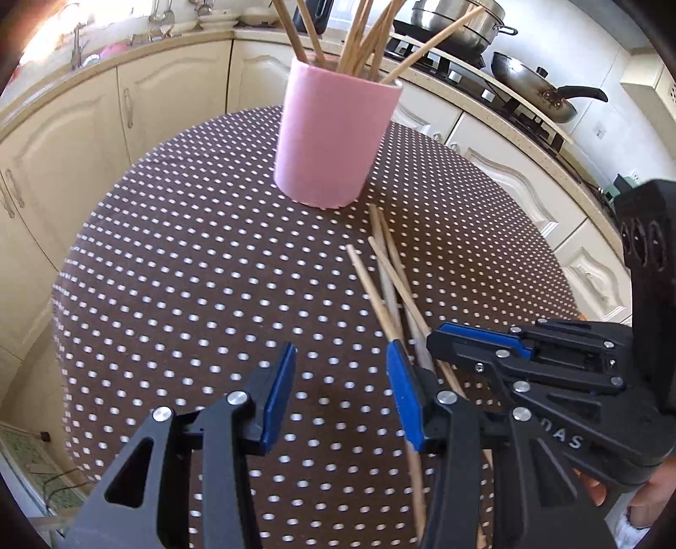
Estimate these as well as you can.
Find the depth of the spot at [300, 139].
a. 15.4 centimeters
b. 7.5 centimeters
a. 15.4 centimeters

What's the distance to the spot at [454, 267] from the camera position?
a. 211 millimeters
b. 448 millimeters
a. 211 millimeters

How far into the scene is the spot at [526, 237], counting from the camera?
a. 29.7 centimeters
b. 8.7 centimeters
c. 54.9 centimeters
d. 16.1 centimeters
a. 29.7 centimeters

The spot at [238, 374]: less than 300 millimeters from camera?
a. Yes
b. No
a. Yes

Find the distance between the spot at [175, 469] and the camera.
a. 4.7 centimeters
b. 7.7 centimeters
a. 4.7 centimeters

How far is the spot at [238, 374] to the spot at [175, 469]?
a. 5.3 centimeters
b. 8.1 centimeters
b. 8.1 centimeters

